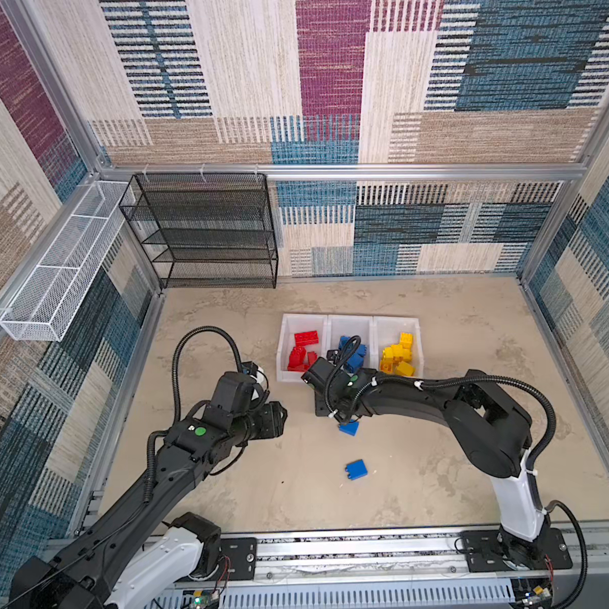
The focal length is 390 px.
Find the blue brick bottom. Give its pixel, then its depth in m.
(355, 470), 0.852 m
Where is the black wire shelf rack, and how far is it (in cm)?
(198, 230), 111.8 cm
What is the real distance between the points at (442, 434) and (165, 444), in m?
0.62
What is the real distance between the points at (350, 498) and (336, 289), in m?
0.60
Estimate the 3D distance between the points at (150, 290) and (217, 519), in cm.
75.6
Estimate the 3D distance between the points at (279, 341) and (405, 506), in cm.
47.4
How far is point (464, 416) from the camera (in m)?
0.51
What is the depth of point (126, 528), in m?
0.45
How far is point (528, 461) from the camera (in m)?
0.55
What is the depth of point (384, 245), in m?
1.18
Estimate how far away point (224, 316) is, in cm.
114.2
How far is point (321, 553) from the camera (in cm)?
77.2
